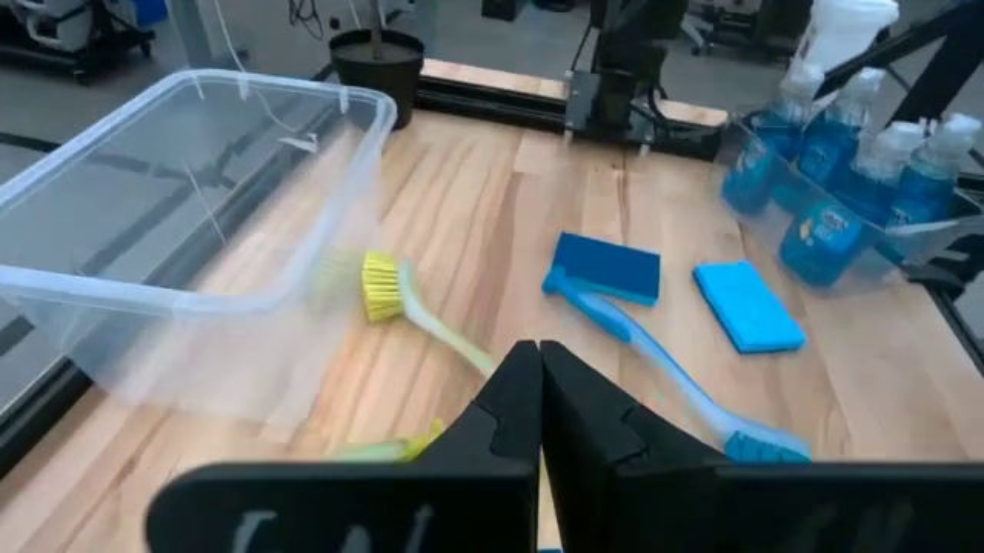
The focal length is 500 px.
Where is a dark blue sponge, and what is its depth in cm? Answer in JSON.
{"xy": [612, 269], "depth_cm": 49.0}
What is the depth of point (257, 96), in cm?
40.9
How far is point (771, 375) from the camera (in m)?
0.43
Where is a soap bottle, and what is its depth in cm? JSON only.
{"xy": [827, 232], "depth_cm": 48.5}
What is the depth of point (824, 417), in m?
0.40
